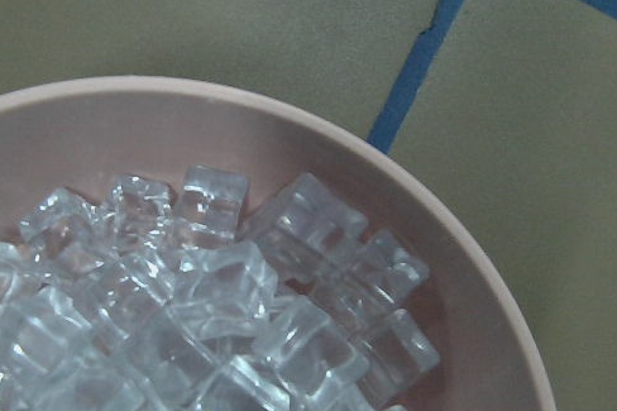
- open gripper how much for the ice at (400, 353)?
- Maybe 2.0 cm.
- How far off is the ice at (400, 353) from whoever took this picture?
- Maybe 18.0 cm.
